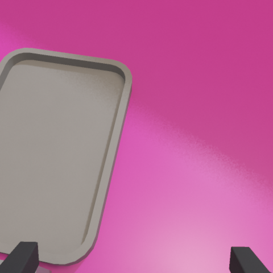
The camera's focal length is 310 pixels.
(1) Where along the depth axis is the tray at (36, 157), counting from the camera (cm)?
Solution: Roughly 28.7 cm
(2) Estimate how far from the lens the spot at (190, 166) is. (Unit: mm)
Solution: Roughly 288 mm
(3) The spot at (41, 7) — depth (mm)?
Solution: Roughly 386 mm
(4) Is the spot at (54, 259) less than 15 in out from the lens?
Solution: Yes
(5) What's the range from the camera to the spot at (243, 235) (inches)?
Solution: Roughly 10.3 in
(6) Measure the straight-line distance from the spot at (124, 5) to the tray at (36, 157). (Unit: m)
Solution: Roughly 0.223 m
